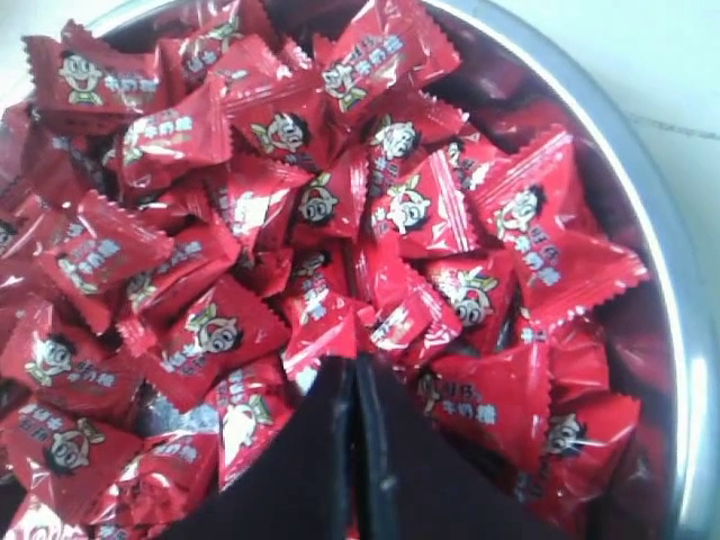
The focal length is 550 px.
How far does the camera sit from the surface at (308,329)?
157 millimeters.

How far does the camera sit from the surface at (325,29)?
175 millimeters.

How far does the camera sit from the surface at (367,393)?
97 millimeters.

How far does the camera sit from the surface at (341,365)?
109 millimeters.

